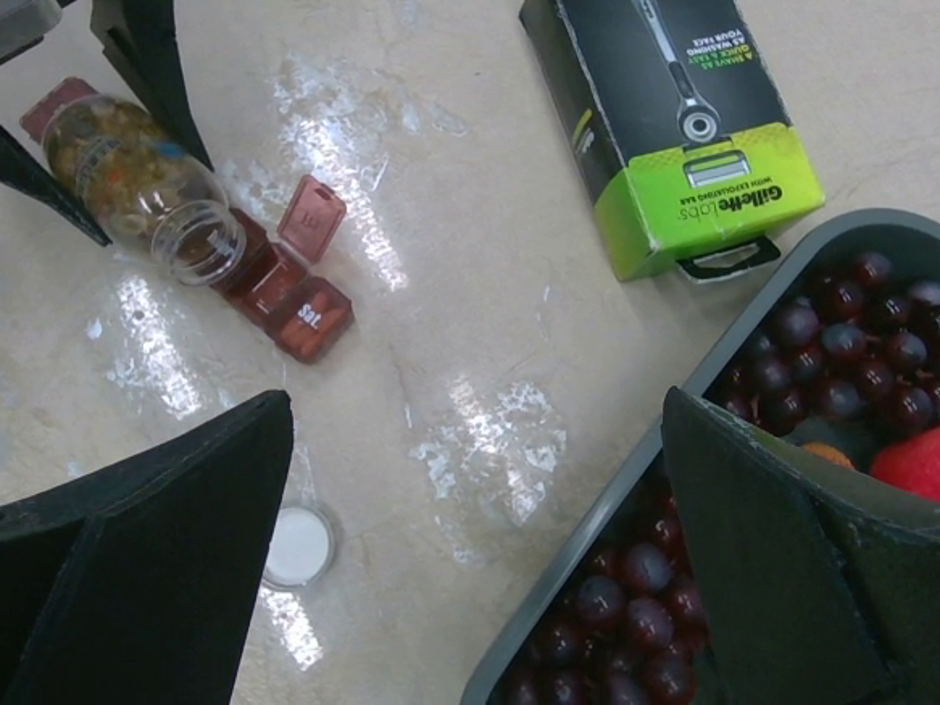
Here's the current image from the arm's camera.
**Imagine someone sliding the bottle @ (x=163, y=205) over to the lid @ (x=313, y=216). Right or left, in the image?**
right

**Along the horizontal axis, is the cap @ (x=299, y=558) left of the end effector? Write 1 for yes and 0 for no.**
1

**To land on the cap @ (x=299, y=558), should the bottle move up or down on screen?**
down

